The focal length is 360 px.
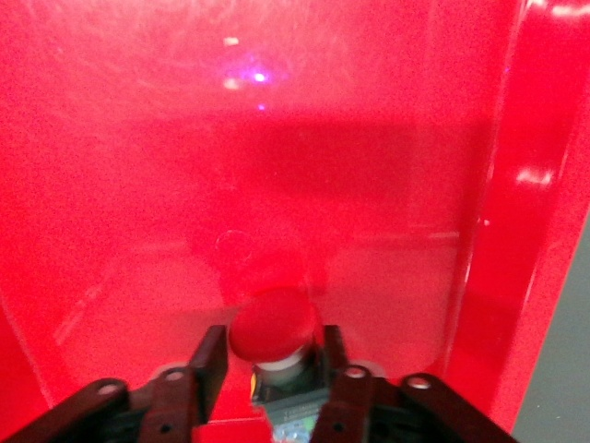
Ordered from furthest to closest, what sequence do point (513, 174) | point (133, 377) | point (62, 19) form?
point (133, 377)
point (513, 174)
point (62, 19)

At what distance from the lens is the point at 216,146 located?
0.445 ft

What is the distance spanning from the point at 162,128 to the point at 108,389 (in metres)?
0.089

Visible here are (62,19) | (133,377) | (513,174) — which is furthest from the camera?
(133,377)

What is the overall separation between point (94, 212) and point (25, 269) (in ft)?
0.146

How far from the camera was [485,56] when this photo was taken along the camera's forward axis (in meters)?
0.128

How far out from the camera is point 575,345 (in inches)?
7.63

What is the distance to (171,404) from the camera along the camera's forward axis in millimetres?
96

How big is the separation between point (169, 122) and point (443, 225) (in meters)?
0.120

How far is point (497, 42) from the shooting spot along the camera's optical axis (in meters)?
0.126

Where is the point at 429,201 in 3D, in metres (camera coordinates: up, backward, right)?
(0.010, -0.151, 0.056)

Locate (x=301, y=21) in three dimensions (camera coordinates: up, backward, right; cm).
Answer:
(6.9, -12.0, 0.1)

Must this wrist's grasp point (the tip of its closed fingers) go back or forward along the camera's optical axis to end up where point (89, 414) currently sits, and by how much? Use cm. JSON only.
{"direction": "back", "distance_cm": 6.7}

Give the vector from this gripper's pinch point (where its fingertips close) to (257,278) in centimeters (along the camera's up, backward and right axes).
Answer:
(3.8, 0.2, -0.8)

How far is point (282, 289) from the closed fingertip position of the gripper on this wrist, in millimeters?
33

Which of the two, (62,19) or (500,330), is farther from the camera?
(500,330)

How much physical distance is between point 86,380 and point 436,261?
0.187m

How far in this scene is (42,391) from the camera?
0.185 meters

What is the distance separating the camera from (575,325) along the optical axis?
0.187m

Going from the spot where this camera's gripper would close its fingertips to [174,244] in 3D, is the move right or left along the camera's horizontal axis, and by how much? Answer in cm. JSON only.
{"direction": "left", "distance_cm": 4.2}

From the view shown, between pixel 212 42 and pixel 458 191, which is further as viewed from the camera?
pixel 458 191

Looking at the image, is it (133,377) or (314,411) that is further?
(133,377)

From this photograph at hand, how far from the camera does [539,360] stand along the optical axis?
0.197 meters

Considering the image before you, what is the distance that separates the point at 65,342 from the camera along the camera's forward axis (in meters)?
0.173

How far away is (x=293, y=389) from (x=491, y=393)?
96 mm

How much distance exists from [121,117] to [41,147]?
3.3cm

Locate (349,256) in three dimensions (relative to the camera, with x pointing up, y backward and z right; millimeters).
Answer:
(-14, -160, 23)
